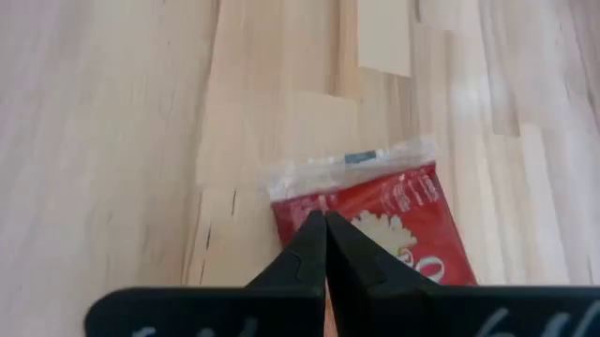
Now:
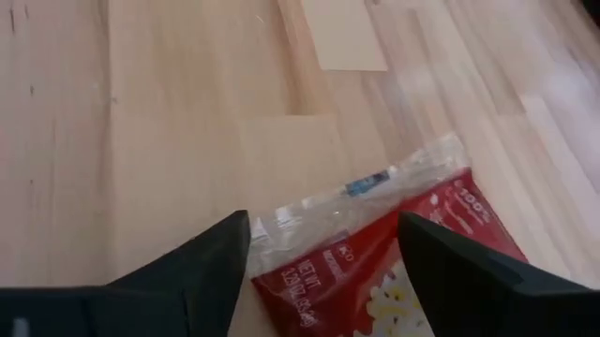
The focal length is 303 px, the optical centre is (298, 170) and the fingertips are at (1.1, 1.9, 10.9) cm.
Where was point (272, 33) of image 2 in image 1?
[329, 33]
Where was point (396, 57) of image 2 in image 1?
[421, 69]
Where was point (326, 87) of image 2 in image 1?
[357, 79]
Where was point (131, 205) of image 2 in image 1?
[211, 137]
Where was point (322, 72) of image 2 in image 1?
[358, 68]
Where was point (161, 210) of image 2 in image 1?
[227, 143]
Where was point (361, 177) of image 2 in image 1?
[358, 151]
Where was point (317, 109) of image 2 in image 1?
[346, 95]
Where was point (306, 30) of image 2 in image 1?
[355, 35]
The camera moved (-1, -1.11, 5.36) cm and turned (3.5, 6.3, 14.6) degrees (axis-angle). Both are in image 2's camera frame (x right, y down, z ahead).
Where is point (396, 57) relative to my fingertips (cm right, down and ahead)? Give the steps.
Match in image 1: (421, 69)
Lens distortion: small
Without the rotation = (421, 69) rotated by (-3.5, -6.3, -14.6) degrees = (357, 70)
Shift in x = 357 - 396 = -39 px
Pixels from centre = 357 - 298 = 59 px
Depth = (focal length * move right - pixels from centre * move ahead) / shift = (303 * (-1) - 59 * 5.36) / (-39) = (-303 - 316.24) / (-39) = -619.24 / (-39) = 15.9 cm
Right of the camera = (x - centre x) * depth / focal length = (396 - 298) * 15.9 / 303 = 5.1 cm
Down from the camera = (y - centre y) * depth / focal length = (57 - 170) * 15.9 / 303 = -5.9 cm
Offset = (right, down, depth) - fingertips = (5.1, -5.9, 15.9) - (1.1, 1.9, 10.9) = (4.0, -7.8, 5.0) cm
Between the fingers? no
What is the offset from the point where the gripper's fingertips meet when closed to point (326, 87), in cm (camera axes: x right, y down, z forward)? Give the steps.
Match in image 1: (357, 79)
Lens distortion: small
Without the rotation = (357, 79) rotated by (-3.5, -6.3, -14.6) degrees = (301, 92)
Shift in x = 301 - 326 = -25 px
Pixels from centre = 301 - 298 = 3 px
Depth = (focal length * move right - pixels from centre * move ahead) / shift = (303 * (-1) - 3 * 5.36) / (-25) = (-303 - 16.08) / (-25) = -319.08 / (-25) = 12.8 cm
Right of the camera = (x - centre x) * depth / focal length = (326 - 298) * 12.8 / 303 = 1.2 cm
Down from the camera = (y - centre y) * depth / focal length = (87 - 170) * 12.8 / 303 = -3.5 cm
Offset = (right, down, depth) - fingertips = (1.2, -3.5, 12.8) - (1.1, 1.9, 10.9) = (0.1, -5.4, 1.9) cm
Between the fingers? no
